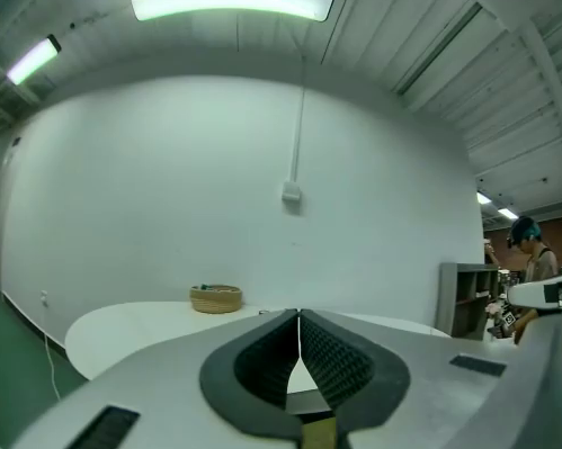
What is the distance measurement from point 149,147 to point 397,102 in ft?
6.25

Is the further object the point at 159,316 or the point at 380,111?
the point at 380,111

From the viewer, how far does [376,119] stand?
103.3cm

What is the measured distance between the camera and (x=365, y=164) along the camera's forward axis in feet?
3.11

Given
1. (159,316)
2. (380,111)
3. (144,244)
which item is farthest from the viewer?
(380,111)

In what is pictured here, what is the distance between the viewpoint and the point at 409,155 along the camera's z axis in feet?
3.32

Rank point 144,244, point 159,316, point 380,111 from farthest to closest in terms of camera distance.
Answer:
1. point 380,111
2. point 144,244
3. point 159,316

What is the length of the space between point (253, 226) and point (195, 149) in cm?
54.7

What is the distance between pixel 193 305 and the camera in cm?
60.4

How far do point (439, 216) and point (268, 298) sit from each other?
1317 mm

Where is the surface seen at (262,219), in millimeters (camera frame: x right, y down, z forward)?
(-88, -22, 832)

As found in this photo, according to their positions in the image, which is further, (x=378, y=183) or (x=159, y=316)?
(x=378, y=183)

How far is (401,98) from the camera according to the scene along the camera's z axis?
114.1cm

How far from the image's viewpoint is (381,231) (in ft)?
2.90

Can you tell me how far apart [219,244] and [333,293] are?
0.62 meters

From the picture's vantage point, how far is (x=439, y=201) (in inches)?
38.60

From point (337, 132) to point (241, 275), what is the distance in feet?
3.29

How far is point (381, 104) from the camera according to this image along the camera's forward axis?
3.538ft

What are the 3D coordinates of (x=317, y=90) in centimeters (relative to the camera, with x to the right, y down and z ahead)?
(23.5, -95.9, 101.6)

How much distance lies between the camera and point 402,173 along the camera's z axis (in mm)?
973

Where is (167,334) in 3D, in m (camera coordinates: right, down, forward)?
(-0.318, 0.297, 0.377)

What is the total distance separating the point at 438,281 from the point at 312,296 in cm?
95.4

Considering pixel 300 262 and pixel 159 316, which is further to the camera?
pixel 300 262
